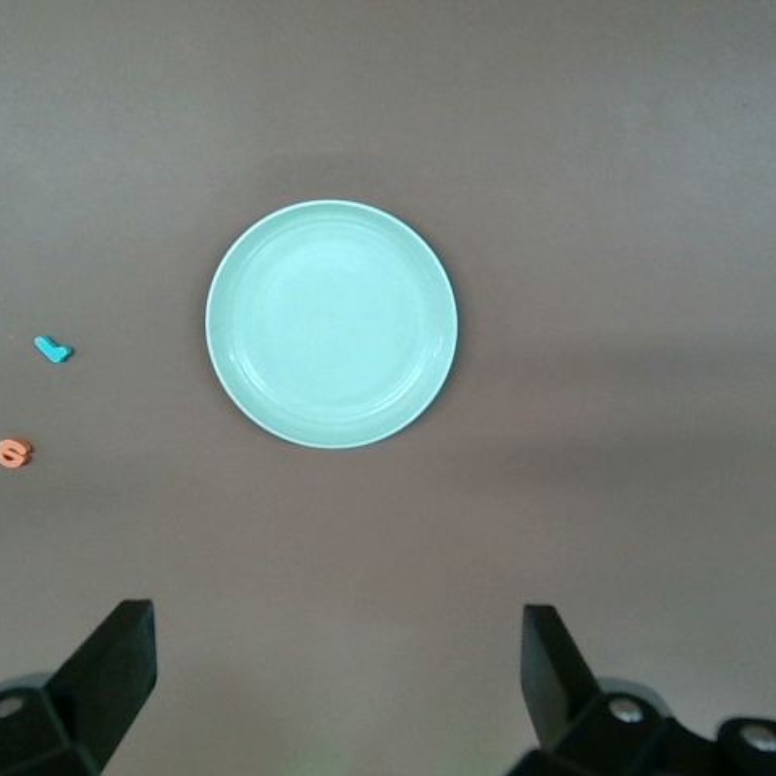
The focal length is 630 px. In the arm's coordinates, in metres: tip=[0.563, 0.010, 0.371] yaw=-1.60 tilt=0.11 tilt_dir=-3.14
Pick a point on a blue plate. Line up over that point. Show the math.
Blue plate: pixel (333, 311)
Going straight down, the gripper lands at: (366, 364)
Offset right in the image: about -0.026 m
Offset up in the image: about 0.044 m
Image right, in the arm's axes = (cos(yaw), sin(yaw)) = (cos(-1.60), sin(-1.60)) = (-0.029, -1.000)
Image up, in the arm's axes = (-sin(yaw), cos(yaw)) = (1.000, -0.029)
Move = offset right * image right + offset up * image up = -0.026 * (-0.029, -1.000) + 0.044 * (1.000, -0.029) = (0.045, 0.025) m
Target = tip + move = (0.563, 0.010) + (0.045, 0.025) = (0.608, 0.035) m
Distance to move = sqrt(0.045^2 + 0.025^2) = 0.051 m
Lined up before moving (within 0.02 m)? 0.051 >= 0.02, so no
